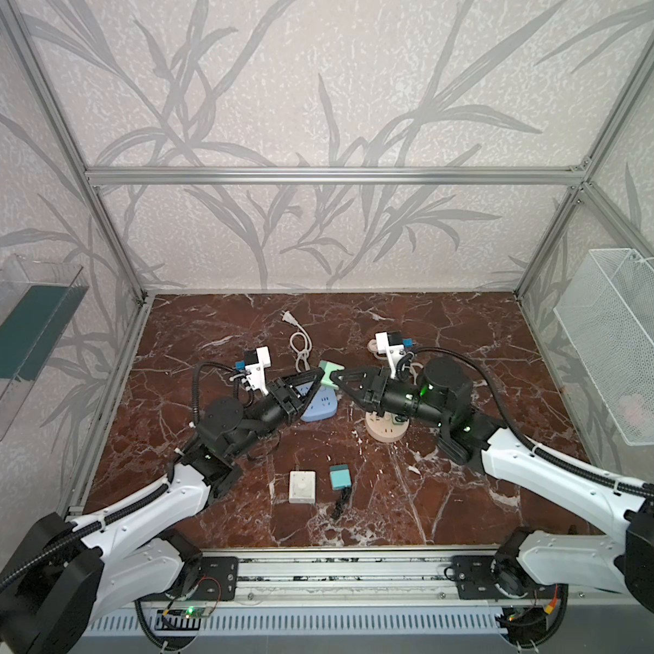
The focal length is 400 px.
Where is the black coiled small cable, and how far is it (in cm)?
(346, 492), 84.2 cm
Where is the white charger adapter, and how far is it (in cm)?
(302, 486), 84.0 cm
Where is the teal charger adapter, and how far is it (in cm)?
(340, 474), 86.6 cm
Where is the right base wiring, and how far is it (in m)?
(531, 626), 0.719 m
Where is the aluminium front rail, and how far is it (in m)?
(267, 577), 0.766 m
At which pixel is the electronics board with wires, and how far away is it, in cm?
(203, 598), 72.8 cm
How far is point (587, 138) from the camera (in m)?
0.918
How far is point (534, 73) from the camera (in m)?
0.826
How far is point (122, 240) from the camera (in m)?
1.113
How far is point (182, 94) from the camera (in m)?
0.847
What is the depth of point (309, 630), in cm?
70.6
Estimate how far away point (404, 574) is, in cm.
76.7
